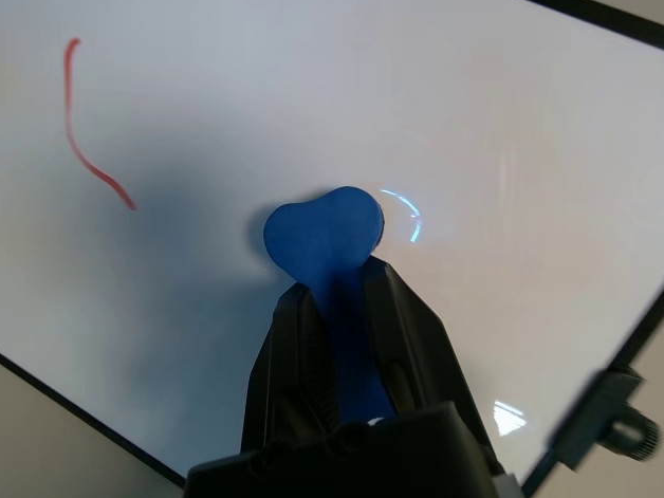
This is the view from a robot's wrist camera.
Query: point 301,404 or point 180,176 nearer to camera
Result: Point 301,404
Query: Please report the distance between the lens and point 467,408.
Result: 0.077 meters
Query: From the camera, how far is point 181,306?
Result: 0.180 meters
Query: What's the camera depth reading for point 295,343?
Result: 0.099 meters
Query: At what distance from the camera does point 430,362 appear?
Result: 0.088 meters
